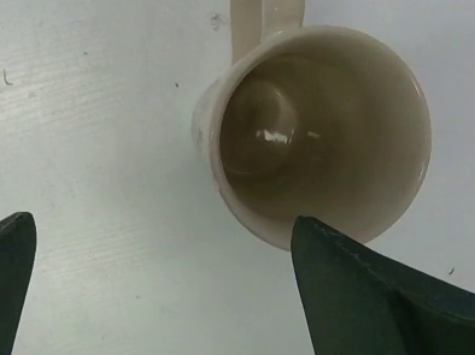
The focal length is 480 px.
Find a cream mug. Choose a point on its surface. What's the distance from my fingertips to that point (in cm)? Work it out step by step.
Where the fingertips would meet: pixel (163, 223), depth ≈ 14.9 cm
Cream mug: pixel (312, 128), depth ≈ 29.8 cm
Forward = object depth − fingertip depth = 29.8 − 14.9 = 14.9 cm
Right of the fingertips ≈ 9.1 cm
Down from the fingertips ≈ -4.1 cm
Distance = √(forward² + right² + down²) = √(14.9² + 9.1² + (-4.1)²) = 17.9 cm
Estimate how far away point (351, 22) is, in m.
0.32
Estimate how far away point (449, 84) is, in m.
0.33
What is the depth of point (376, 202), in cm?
20.6
